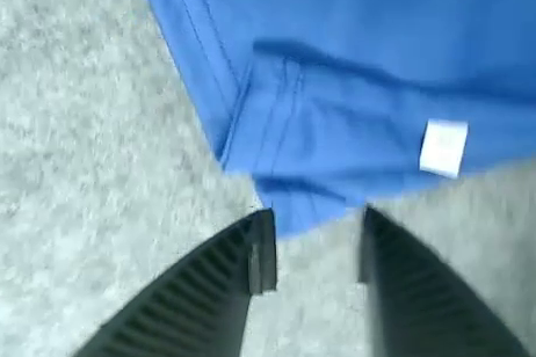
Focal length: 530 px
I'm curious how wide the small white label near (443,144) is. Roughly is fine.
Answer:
16 mm
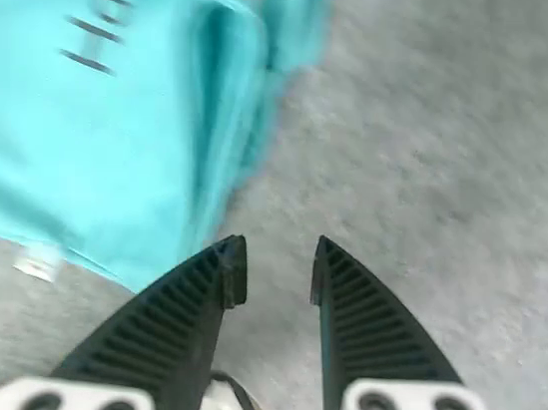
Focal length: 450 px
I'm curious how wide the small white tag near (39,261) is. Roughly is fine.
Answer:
20 mm
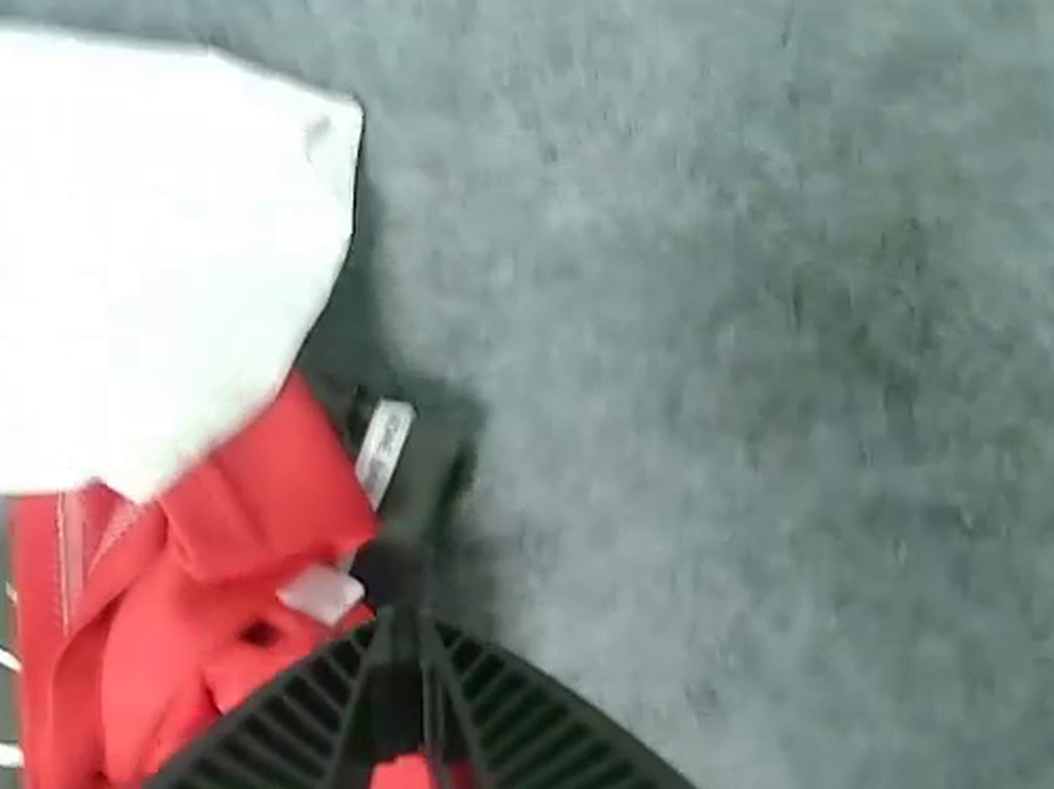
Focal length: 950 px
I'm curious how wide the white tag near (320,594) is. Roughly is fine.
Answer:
14 mm
